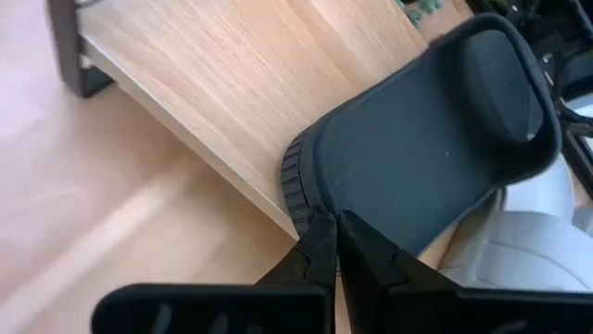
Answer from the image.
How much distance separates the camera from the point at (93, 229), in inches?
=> 4.9 in
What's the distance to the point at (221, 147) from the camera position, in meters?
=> 0.124 m
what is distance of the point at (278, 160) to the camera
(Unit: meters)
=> 0.140 m
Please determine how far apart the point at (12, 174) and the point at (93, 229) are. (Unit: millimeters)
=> 35 mm
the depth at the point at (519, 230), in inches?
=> 6.5 in
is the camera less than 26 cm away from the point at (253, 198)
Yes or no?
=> yes
